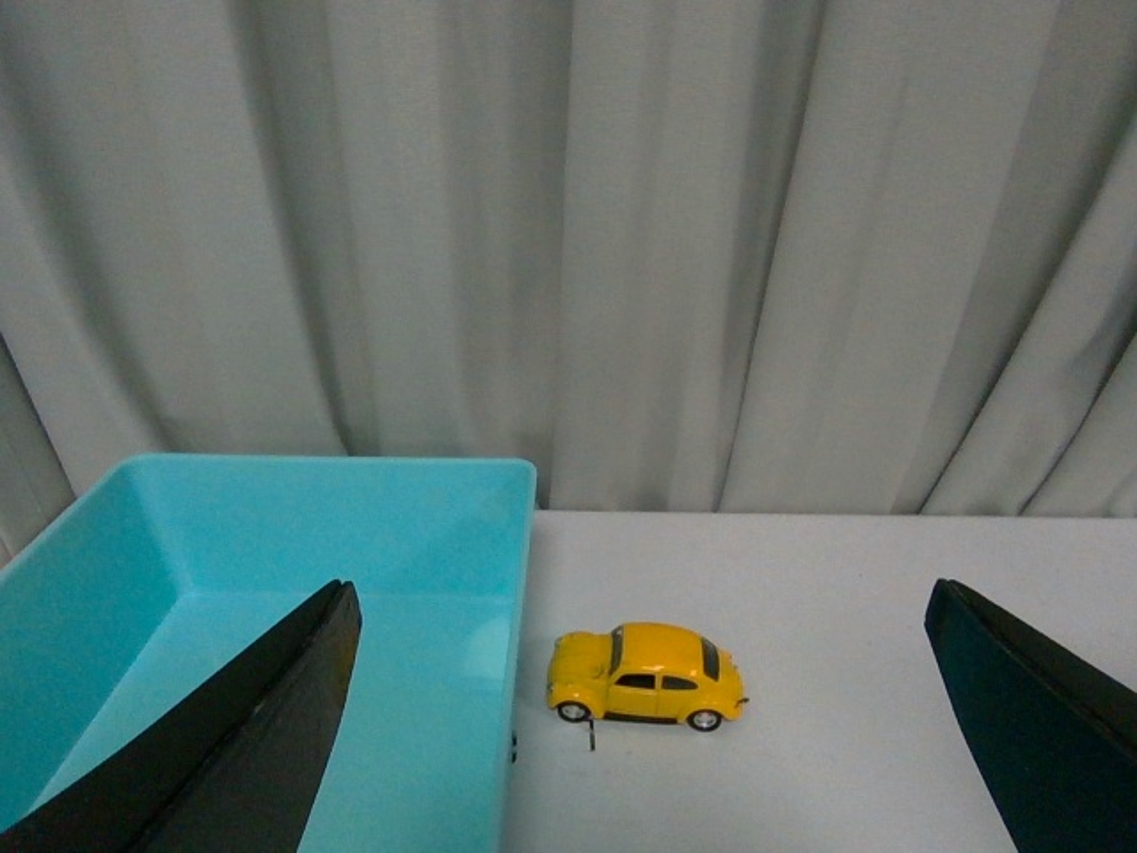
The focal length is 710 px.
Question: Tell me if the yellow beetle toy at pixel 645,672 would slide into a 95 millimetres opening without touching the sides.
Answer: yes

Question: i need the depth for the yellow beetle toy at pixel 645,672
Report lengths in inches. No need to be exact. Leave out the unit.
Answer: 14

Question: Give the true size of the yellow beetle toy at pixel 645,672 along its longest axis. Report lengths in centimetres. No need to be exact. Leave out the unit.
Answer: 10

